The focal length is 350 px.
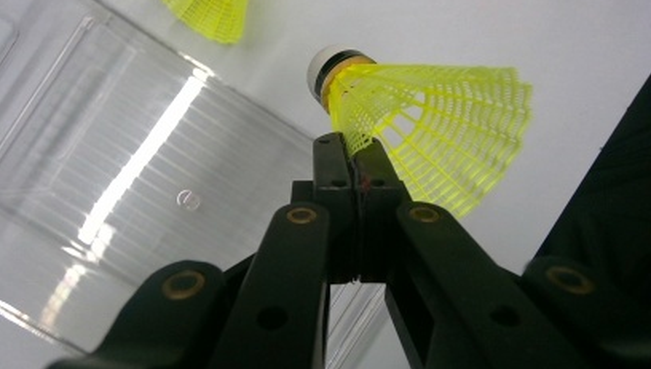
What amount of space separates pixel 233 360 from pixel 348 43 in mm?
236

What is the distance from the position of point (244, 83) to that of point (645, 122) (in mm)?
363

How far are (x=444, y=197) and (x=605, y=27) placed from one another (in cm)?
22.5

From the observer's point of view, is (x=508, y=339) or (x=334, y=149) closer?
(x=508, y=339)

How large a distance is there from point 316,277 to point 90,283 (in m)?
0.248

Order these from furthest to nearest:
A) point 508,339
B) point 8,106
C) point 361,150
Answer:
point 8,106 > point 361,150 > point 508,339

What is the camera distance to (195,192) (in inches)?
9.52

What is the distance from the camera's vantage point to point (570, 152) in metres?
0.258

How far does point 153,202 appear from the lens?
0.788 feet

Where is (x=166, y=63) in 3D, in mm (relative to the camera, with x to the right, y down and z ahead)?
(-110, -84, 238)

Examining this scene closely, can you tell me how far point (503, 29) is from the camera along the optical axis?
252mm

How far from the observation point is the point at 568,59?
0.840 ft

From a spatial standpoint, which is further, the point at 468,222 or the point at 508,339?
the point at 468,222

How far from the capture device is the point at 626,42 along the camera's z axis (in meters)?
0.258

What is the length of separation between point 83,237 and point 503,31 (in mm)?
335

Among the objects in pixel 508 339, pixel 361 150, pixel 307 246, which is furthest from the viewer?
pixel 361 150

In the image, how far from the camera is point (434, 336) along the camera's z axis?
0.206ft

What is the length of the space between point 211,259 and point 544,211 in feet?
0.816

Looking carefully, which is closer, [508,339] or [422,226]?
[508,339]

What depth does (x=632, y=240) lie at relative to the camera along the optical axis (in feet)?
0.997

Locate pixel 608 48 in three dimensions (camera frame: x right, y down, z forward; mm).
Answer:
(212, -102, 257)

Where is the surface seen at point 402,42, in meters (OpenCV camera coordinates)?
(0.056, -0.102, 0.248)

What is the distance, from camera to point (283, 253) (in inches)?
2.65
